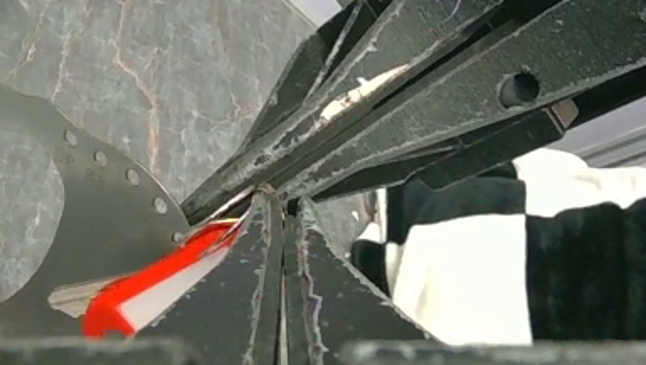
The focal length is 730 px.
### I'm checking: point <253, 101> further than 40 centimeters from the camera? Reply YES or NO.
YES

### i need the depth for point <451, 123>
about 16.1 centimeters

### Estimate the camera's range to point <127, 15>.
about 57.0 centimeters

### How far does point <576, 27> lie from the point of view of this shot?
about 15.2 centimeters

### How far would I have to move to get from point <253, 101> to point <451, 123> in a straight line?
about 50.4 centimeters

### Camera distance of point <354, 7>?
about 20.0 centimeters

